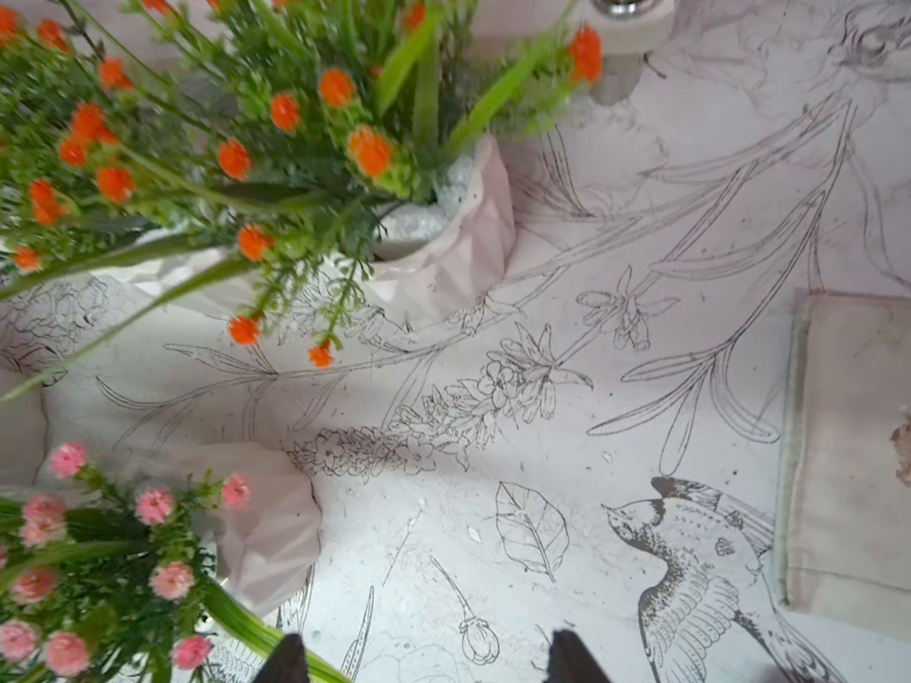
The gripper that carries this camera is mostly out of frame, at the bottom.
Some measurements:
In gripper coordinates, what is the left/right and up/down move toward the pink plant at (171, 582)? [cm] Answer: 7.1cm left, then 2.5cm down
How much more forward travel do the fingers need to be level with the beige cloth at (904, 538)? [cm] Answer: ~10.1cm
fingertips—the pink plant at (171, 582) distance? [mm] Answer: ~86mm
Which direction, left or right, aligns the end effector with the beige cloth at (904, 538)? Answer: right
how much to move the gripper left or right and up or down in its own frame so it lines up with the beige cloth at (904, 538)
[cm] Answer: 19.8cm right, then 6.5cm down
